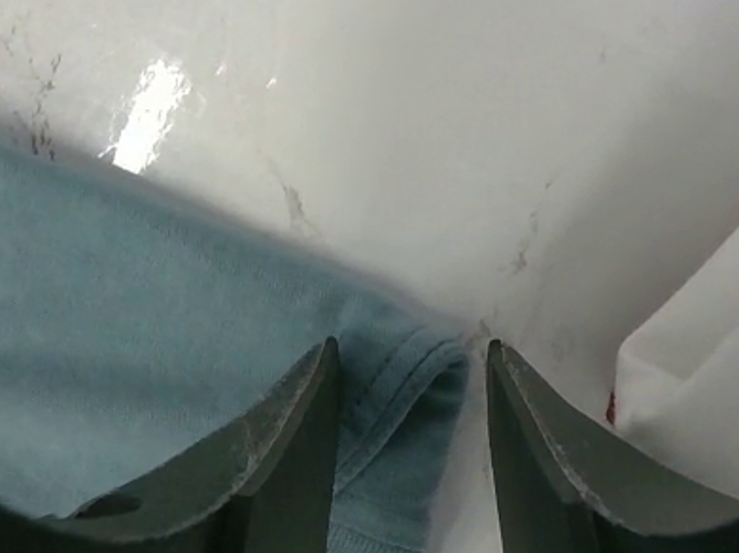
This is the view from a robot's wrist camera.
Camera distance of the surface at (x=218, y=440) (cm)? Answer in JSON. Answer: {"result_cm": 9.9}
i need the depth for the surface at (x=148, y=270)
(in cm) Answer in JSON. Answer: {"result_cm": 16.2}
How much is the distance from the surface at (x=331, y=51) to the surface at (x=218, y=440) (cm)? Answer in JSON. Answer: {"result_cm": 8.7}
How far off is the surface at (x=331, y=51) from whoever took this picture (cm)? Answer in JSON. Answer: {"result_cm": 15.1}
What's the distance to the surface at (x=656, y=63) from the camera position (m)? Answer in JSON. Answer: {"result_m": 0.142}
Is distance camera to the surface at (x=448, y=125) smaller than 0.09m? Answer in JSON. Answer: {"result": false}
